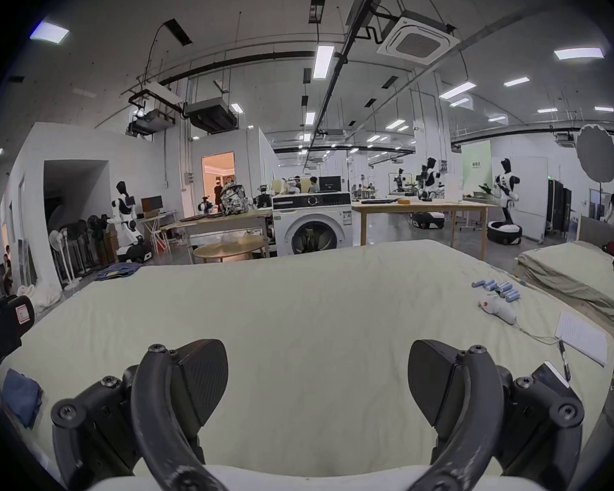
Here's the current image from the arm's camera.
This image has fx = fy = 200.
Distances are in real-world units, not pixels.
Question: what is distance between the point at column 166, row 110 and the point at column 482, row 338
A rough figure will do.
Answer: Close to 7.1 m.

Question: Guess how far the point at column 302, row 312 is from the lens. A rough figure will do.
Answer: Estimated at 0.5 m.

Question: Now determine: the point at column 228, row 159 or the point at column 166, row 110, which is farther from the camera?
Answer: the point at column 228, row 159

